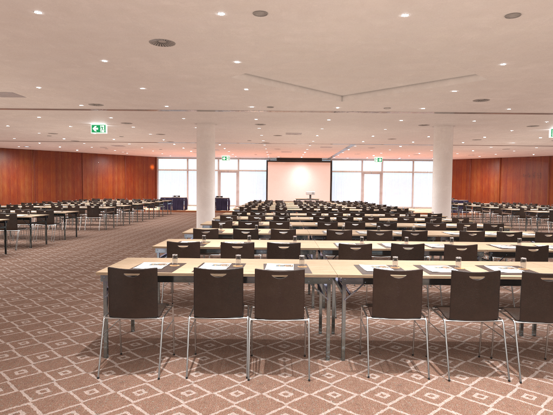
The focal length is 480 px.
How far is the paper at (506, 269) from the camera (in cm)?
486.9
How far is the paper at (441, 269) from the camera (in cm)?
486.8
